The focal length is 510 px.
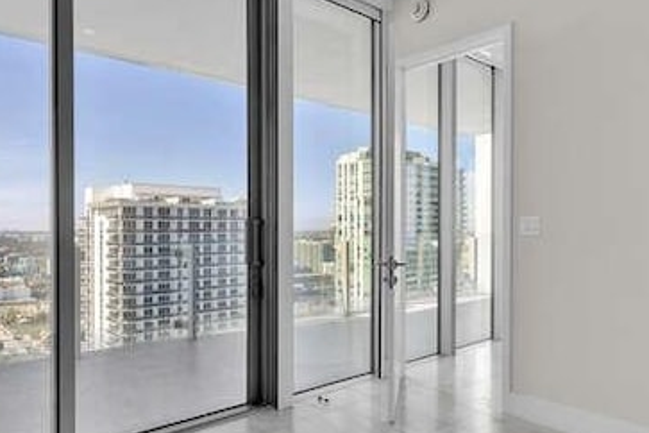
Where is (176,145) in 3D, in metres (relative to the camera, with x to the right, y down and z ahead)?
(-0.89, -0.42, 3.05)

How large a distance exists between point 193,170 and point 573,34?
91.8 inches

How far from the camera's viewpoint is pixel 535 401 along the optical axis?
311cm

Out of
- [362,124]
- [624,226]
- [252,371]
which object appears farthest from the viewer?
[362,124]

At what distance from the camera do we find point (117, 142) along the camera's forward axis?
110 inches

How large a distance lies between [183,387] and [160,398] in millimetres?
161

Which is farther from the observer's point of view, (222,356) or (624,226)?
(222,356)

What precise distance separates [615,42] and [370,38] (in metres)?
1.76

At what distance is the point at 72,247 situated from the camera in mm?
2487

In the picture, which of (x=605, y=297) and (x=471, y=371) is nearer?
(x=605, y=297)

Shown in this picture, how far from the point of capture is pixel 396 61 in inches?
156

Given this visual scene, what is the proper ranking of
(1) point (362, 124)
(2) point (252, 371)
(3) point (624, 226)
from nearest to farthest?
(3) point (624, 226) → (2) point (252, 371) → (1) point (362, 124)

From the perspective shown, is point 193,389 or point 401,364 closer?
point 193,389

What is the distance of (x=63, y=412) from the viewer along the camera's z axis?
2443 millimetres

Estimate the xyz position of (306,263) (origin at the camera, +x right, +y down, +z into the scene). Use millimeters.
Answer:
(-129, 338, 3579)

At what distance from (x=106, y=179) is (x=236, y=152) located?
2.79 ft

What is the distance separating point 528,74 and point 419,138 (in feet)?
4.42

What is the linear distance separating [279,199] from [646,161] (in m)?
2.03

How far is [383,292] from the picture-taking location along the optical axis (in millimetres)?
4019

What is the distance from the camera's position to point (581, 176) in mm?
2959

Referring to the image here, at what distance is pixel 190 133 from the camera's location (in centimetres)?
311

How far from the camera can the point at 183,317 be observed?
316 cm

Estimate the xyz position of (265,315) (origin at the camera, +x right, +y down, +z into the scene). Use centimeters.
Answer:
(-39, 65, 331)
